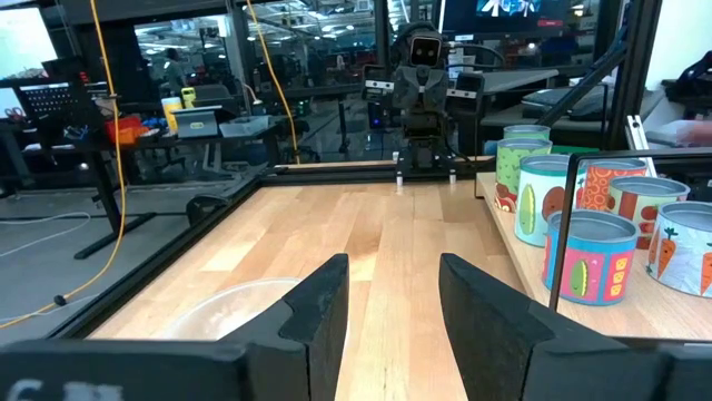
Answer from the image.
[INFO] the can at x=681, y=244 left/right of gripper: Right.
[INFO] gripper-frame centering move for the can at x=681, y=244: Right by 0.248 m and down by 0.073 m.
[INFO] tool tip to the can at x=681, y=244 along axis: 0.162 m.
